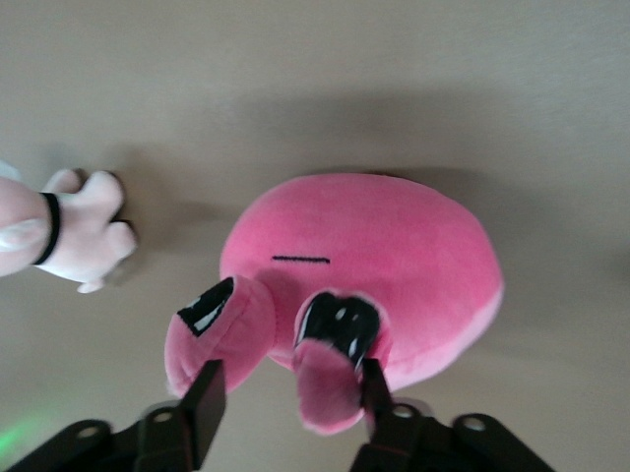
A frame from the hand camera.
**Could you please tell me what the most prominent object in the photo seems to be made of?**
Soft plush fabric

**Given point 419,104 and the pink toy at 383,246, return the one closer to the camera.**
pink toy at 383,246

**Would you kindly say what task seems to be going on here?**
A gripper seems to be reaching for or grasping a pink plush toy.

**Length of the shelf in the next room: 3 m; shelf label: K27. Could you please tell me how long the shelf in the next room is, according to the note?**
3 m

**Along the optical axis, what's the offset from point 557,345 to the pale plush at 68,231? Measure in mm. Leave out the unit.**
74

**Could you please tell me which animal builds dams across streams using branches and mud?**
Beavers build dams across streams using branches and mud.

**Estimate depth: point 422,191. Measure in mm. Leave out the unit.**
244

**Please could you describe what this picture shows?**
A bright pink plush toy with black patches lies on a plain pale surface in front of two black gripper jaws, with part of a paler plush toy wearing a black band at the left.

